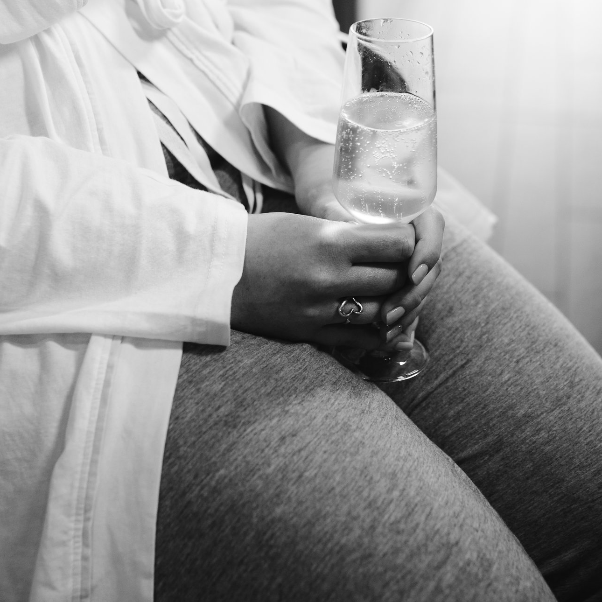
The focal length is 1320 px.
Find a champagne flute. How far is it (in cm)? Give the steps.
Position in the image: (386, 149)
Edge pixels: (386, 379), (389, 19)
Size in the image = √((389 − 386)² + (379 − 19)²) = 360 px
True size ≈ 20.3 cm
Distance = focal length × true size ÷ size in the image = 1320 × 20.3 ÷ 360 = 74.4 cm
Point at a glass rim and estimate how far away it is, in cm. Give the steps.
Position in the image: (388, 40)
Edge pixels: (348, 30), (432, 31)
Size in the image = √((432 − 348)² + (31 − 30)²) = 84 px
True size ≈ 4.7 cm
Distance = focal length × true size ÷ size in the image = 1320 × 4.7 ÷ 84 = 73.9 cm
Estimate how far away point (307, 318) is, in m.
0.75
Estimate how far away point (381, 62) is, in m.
0.74
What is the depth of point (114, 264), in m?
0.72
